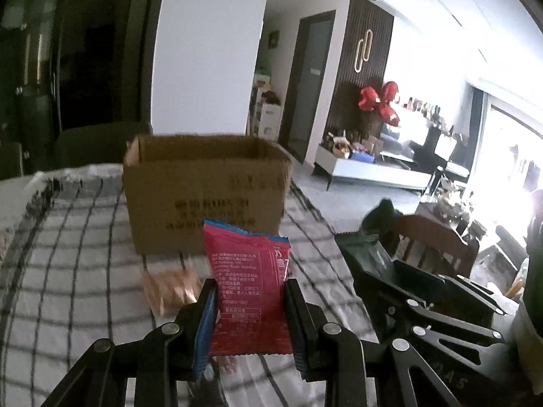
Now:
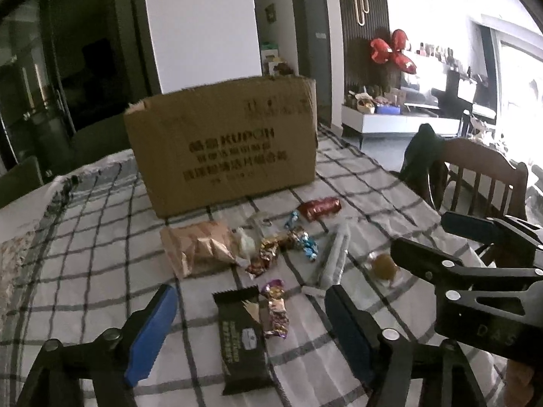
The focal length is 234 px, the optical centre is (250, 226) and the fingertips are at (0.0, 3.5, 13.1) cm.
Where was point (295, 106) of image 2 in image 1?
[271, 183]
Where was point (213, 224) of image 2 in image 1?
[185, 276]
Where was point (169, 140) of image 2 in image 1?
[159, 195]
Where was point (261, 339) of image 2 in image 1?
[216, 372]
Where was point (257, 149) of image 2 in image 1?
[232, 214]
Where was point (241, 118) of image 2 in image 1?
[224, 188]
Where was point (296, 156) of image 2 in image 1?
[263, 223]
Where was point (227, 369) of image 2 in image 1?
[191, 391]
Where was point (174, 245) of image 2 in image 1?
[152, 288]
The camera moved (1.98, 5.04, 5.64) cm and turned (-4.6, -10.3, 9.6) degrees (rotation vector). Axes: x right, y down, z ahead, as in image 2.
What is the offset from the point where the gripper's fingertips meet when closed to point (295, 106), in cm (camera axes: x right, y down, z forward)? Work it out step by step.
Match in image 1: (271, 183)
Lens distortion: too large to triangulate
Depth by eye ≈ 24.9 cm
Right of the camera ≈ 5.4 cm
Down from the camera ≈ -14.3 cm
From the fingertips = (right, down, depth) - fingertips = (5.4, -14.3, 24.9) - (0.0, 3.5, 13.1) = (5.4, -17.8, 11.8) cm
Is that point where the fingertips would close? no
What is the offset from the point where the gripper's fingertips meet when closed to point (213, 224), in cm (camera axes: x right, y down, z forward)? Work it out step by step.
Match in image 1: (185, 276)
Lens distortion: small
Corrected for the turn = (185, 276) rotated by (4.6, 10.3, -9.6) degrees = (236, 262)
Shift in y = 262 - 224 = 38 px
Pixels from centre = 262 - 226 = 36 px
Depth = (focal length × move down - pixels from centre × move ahead) / shift = (234 × 5.04 - 36 × 5.64) / 38 = (1179.36 - 203.04) / 38 = 976.32 / 38 = 25.7 cm
Right of the camera = (x - centre x) × depth / focal length = (213 - 250) × 25.7 / 234 = -4.1 cm
Down from the camera = (y - centre y) × depth / focal length = (224 - 226) × 25.7 / 234 = -0.2 cm
From the fingertips = (right, down, depth) - fingertips = (-4.1, -0.2, 25.7) - (0.0, 3.5, 13.1) = (-4.1, -3.7, 12.6) cm
Is that point where the fingertips would close? no
